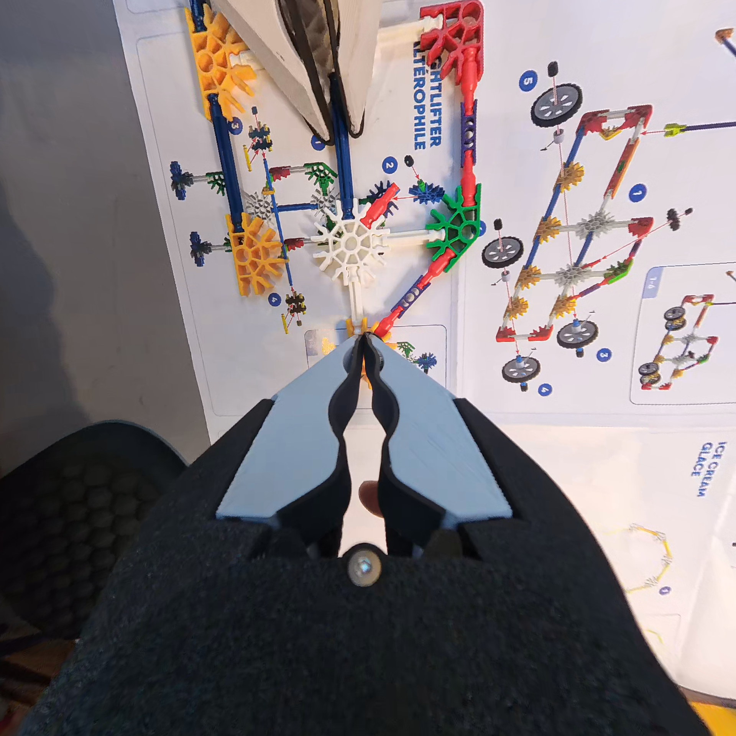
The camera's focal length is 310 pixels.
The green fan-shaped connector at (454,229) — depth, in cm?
13.9 cm.

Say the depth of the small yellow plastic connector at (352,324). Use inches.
6.1 in.

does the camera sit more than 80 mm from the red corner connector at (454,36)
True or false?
True.

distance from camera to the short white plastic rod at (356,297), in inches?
6.0 in.

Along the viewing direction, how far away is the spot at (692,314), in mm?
144 mm.

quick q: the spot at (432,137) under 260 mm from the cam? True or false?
True.

